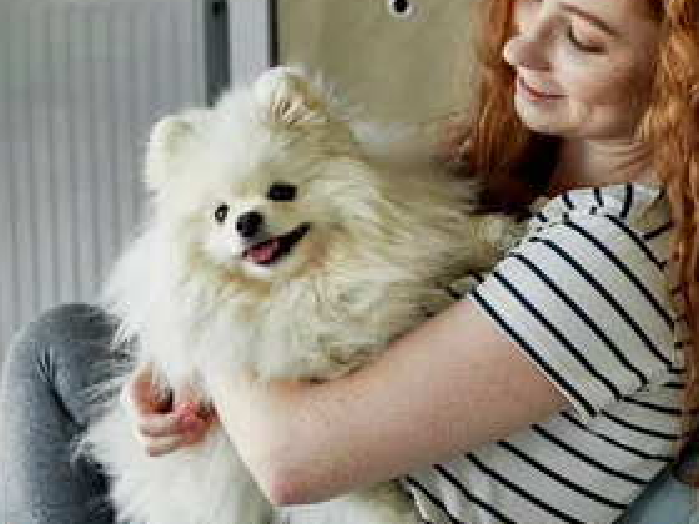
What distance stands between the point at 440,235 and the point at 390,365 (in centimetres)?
14

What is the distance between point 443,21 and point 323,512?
1.00 m

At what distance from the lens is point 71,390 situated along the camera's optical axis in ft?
5.32

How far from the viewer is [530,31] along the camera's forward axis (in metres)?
1.34

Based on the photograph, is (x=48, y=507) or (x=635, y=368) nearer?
(x=635, y=368)

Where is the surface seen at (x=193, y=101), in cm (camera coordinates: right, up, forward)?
(-25, 26, 273)

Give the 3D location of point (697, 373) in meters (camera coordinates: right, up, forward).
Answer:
(0.27, -0.09, 1.30)

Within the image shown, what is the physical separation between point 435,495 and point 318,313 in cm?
17

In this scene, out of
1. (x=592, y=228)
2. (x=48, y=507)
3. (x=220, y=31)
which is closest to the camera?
(x=592, y=228)

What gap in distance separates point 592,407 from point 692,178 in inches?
7.5

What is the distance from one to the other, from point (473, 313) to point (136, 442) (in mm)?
412

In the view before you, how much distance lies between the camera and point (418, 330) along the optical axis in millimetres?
1314

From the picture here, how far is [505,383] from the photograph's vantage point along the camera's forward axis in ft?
4.15

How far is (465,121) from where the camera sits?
5.56 ft

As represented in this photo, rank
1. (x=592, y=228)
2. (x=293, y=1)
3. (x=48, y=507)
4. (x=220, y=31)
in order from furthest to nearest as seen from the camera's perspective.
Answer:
(x=220, y=31) > (x=293, y=1) > (x=48, y=507) > (x=592, y=228)

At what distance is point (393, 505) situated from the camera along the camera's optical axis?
1.37 meters

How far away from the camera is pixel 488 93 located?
5.09ft

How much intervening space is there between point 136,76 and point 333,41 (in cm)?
56

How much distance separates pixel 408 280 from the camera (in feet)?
4.49

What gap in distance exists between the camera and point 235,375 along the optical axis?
139cm

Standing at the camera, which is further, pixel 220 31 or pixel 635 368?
pixel 220 31

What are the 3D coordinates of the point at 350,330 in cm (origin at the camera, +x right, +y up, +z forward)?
(0, -6, 136)

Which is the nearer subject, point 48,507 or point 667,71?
point 667,71
